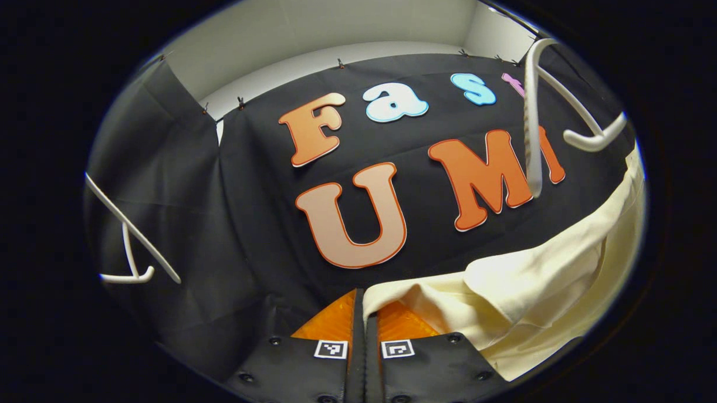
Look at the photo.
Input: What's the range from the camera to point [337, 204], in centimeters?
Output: It's about 56.7 centimeters away.
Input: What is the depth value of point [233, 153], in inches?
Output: It's 25.5 inches away.
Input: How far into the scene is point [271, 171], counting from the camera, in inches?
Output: Around 25.2 inches.
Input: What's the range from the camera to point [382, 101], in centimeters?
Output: The depth is 56.8 centimeters.
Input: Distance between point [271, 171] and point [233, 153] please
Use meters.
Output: ~0.230 meters
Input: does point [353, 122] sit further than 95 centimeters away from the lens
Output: no
